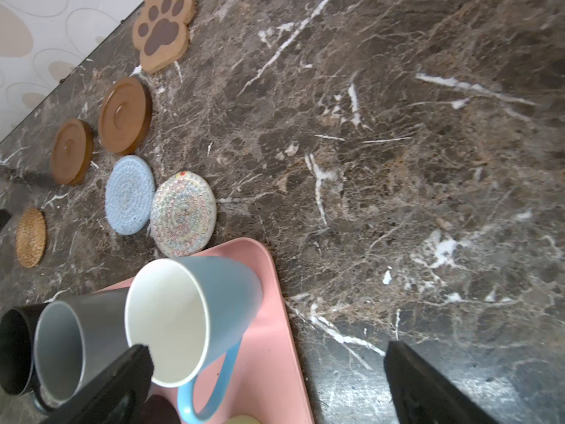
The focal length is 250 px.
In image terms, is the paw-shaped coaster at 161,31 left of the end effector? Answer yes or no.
yes

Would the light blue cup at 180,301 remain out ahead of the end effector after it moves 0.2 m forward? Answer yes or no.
no

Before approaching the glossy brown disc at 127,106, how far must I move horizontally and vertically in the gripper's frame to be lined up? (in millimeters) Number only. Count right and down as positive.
(-209, -60)

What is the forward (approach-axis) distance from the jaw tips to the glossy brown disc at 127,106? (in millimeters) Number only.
340

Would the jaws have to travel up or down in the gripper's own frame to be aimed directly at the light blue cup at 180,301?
down

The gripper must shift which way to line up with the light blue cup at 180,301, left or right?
left

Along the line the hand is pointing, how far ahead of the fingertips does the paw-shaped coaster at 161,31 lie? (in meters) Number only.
0.364

